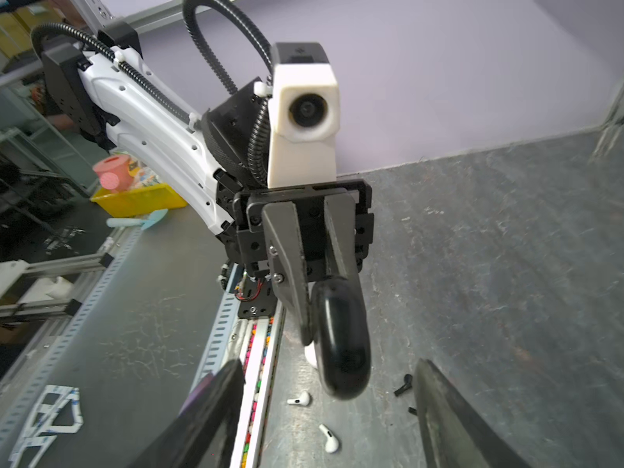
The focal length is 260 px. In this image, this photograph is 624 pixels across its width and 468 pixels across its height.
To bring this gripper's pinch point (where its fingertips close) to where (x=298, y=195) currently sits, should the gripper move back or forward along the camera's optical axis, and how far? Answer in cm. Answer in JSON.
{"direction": "forward", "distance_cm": 8.3}

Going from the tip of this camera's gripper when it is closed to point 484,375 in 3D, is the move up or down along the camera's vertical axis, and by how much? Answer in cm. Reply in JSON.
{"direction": "down", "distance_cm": 12.0}

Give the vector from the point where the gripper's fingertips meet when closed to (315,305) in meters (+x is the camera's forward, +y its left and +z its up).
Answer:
(0.024, 0.003, 0.017)

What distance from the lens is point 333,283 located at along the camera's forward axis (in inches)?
4.71

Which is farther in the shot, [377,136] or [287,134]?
[377,136]

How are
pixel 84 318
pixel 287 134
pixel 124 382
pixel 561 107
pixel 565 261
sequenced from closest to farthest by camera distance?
pixel 287 134, pixel 565 261, pixel 124 382, pixel 561 107, pixel 84 318

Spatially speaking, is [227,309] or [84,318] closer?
[227,309]

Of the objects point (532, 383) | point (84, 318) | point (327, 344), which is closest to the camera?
point (327, 344)

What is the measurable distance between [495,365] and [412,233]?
23.1 centimetres

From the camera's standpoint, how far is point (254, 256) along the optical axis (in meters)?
0.198

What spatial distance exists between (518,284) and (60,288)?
3.233 ft

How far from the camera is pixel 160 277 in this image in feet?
2.046

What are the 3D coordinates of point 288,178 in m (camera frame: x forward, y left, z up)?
(0.188, 0.016, 0.038)

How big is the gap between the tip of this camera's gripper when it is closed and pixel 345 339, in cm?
1.6

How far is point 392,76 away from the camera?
52.9 centimetres

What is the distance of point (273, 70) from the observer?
0.142 m

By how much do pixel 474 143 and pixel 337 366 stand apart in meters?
0.674

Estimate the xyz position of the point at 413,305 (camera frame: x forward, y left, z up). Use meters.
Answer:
(0.406, -0.161, -0.104)

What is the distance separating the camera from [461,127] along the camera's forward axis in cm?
58.1

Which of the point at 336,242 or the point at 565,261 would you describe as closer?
the point at 336,242

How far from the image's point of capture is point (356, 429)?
33.5 cm

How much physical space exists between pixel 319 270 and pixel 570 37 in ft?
2.170

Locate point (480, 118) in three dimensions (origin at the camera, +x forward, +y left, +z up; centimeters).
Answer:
(56.5, -38.2, 24.5)

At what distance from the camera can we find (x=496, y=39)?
469mm

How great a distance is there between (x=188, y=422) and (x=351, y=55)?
594 mm

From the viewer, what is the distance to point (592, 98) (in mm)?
518

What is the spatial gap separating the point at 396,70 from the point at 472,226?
12.99 inches
